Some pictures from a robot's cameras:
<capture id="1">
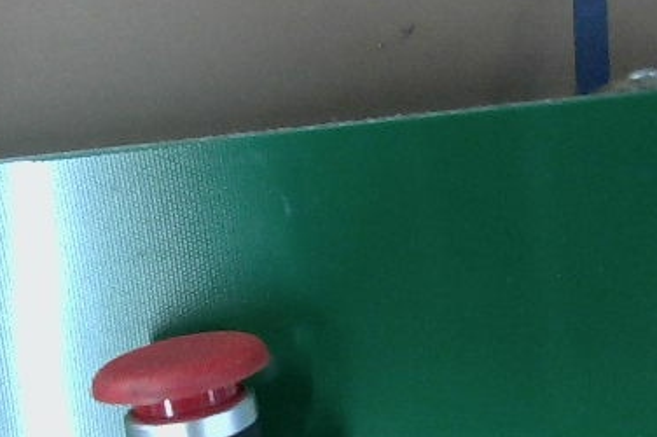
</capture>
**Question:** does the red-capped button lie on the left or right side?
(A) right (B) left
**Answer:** (B) left

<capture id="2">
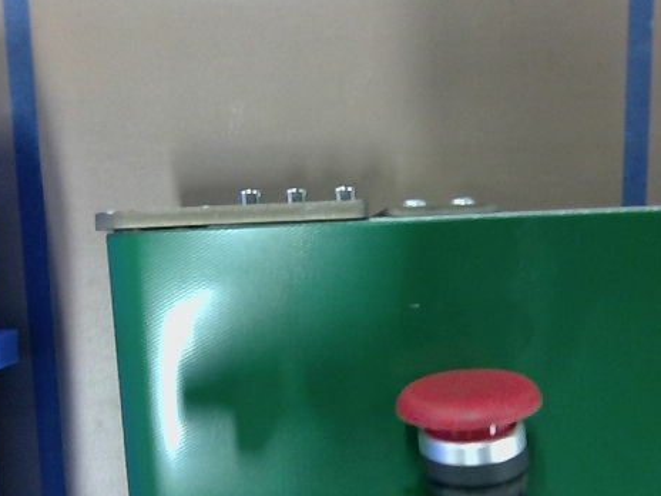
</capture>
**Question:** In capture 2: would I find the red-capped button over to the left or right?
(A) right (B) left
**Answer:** (A) right

